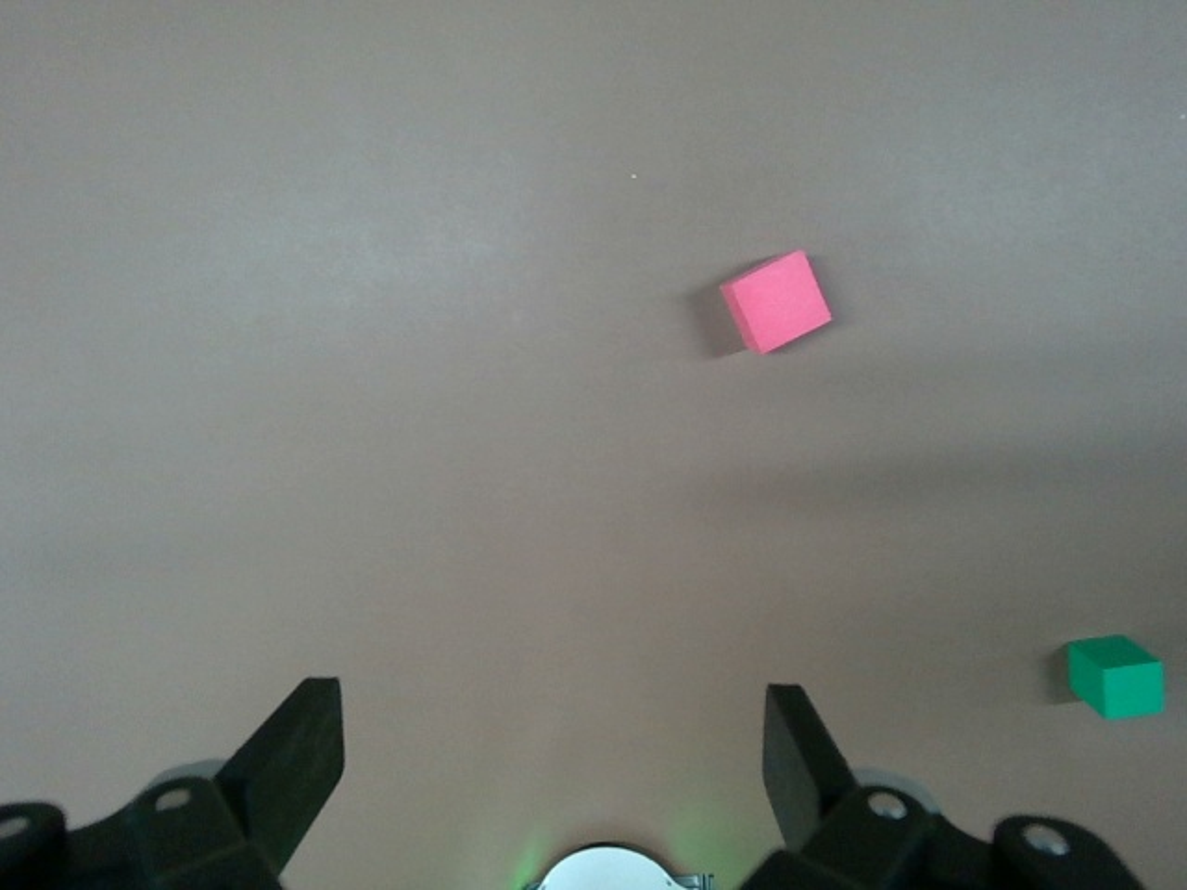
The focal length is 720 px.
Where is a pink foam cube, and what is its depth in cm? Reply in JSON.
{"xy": [776, 301], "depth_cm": 54.2}
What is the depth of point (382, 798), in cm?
72.4
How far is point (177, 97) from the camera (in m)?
0.581
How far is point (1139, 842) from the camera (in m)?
0.708
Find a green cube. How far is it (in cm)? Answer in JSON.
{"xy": [1115, 675], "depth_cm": 61.6}
